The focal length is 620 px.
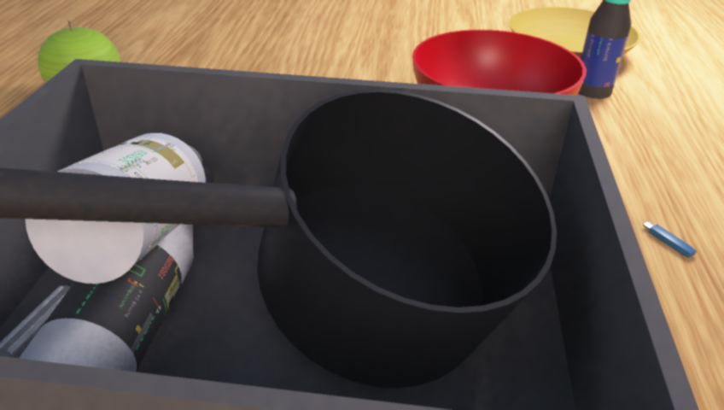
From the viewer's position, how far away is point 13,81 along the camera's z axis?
737mm

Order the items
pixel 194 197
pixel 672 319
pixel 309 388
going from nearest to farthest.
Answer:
pixel 194 197, pixel 309 388, pixel 672 319

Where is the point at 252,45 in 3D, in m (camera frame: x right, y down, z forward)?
(-0.148, -0.215, 0.840)

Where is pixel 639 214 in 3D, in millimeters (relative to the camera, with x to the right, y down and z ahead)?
(245, 9, 549)

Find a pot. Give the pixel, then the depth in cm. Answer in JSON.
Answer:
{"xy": [375, 213], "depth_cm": 46.6}

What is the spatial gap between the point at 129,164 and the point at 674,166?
515mm

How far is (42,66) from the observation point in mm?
656

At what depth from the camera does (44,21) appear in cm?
89.6

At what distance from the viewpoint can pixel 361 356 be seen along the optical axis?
354mm

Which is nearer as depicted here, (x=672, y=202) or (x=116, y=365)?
(x=116, y=365)

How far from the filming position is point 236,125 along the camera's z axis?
0.508 metres

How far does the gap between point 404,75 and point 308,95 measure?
1.030ft

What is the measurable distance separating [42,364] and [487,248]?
0.965ft

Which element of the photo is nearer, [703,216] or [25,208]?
[25,208]

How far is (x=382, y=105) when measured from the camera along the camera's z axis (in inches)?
16.59

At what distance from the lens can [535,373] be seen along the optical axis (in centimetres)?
40.2

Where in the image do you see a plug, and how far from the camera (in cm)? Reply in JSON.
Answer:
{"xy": [670, 239], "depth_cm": 51.2}

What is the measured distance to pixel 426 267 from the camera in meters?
0.446

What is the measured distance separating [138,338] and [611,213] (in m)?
0.283
